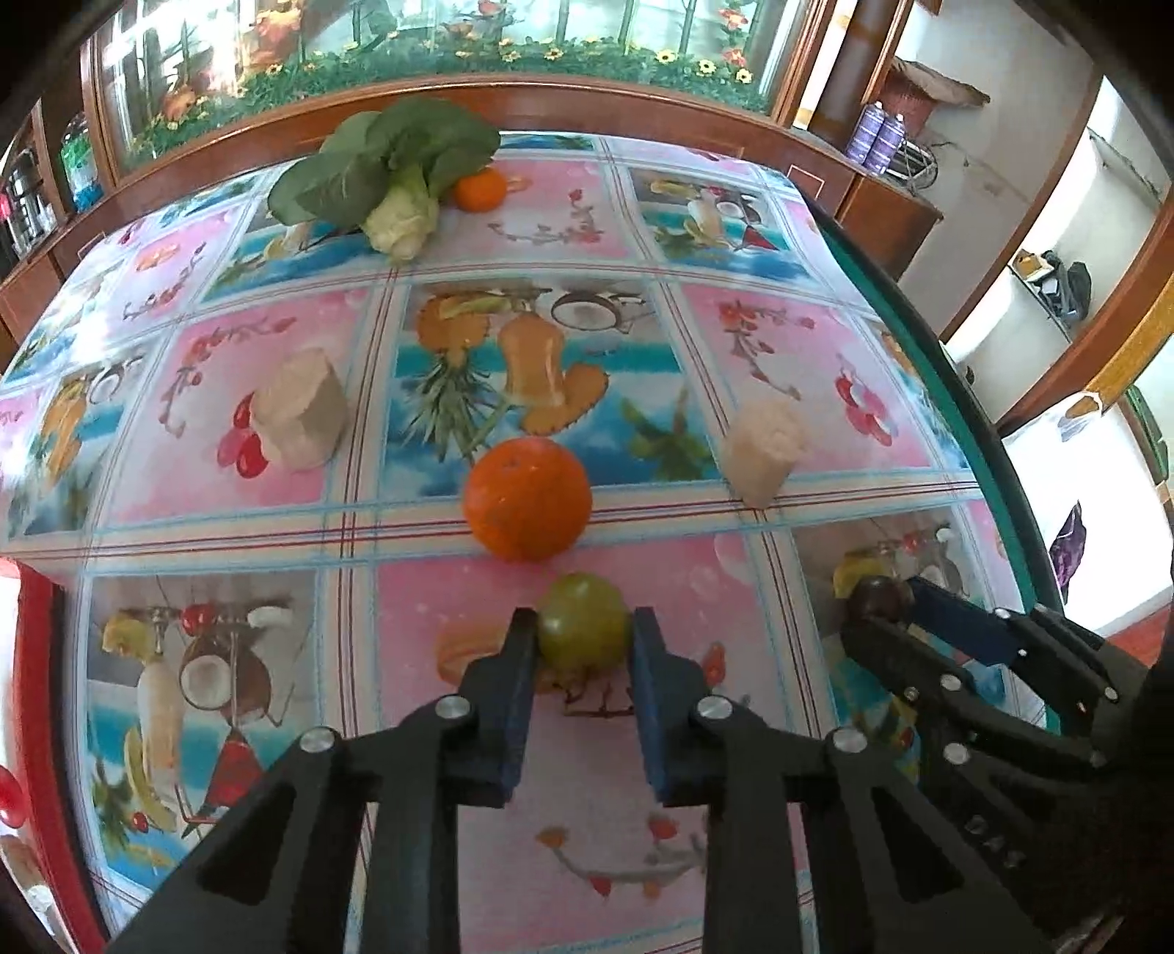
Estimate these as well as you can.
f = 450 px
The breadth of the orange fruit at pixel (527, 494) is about 4 cm.
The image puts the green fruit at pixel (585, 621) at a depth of 11 cm.
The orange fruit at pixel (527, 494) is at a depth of 12 cm.
